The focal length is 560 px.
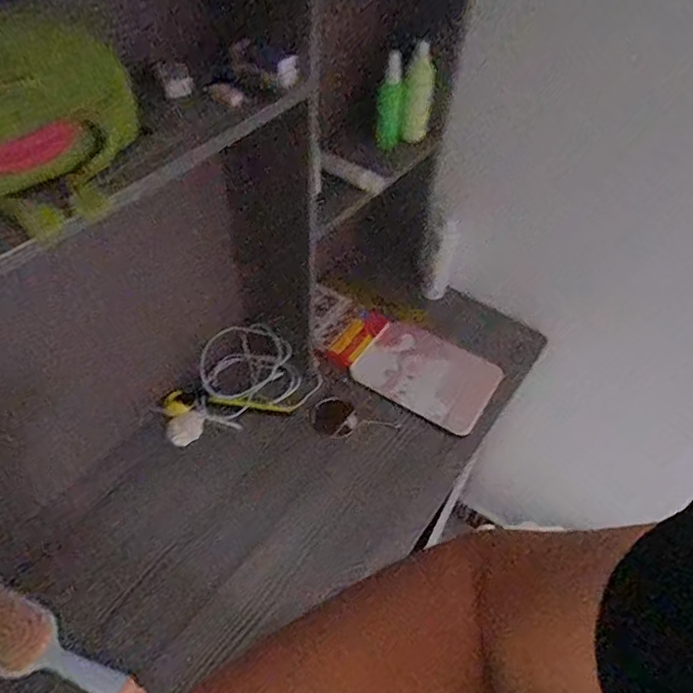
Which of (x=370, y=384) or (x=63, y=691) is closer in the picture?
(x=63, y=691)

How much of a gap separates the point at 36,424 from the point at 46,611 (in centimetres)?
21.1

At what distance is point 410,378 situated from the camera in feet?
2.789

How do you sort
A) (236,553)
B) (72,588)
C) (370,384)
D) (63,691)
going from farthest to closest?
(370,384)
(236,553)
(72,588)
(63,691)

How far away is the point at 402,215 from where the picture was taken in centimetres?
93.2

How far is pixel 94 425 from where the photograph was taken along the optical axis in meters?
0.713

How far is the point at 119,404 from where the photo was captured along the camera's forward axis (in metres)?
0.729

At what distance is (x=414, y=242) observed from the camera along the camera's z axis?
94.4 cm

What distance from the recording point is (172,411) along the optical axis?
767 millimetres

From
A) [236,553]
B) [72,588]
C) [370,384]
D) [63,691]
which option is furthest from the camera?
[370,384]

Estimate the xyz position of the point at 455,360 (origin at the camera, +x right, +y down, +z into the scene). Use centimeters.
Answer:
(17.1, 2.1, 87.8)

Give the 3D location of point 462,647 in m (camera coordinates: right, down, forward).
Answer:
(0.057, 0.149, 0.277)

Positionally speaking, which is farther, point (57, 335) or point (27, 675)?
point (57, 335)

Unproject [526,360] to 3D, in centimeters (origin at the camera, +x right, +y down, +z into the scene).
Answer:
(29.7, 2.3, 92.1)

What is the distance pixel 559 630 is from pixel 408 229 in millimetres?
755

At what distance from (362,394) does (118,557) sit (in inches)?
15.09

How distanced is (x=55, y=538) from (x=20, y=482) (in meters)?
0.078

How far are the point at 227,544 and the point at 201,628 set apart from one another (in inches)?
3.89

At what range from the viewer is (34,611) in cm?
60.7

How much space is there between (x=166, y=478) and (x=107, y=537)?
9.6 cm

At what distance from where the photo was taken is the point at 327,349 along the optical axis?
33.82 inches

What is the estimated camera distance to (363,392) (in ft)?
2.736

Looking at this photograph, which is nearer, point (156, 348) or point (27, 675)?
point (27, 675)
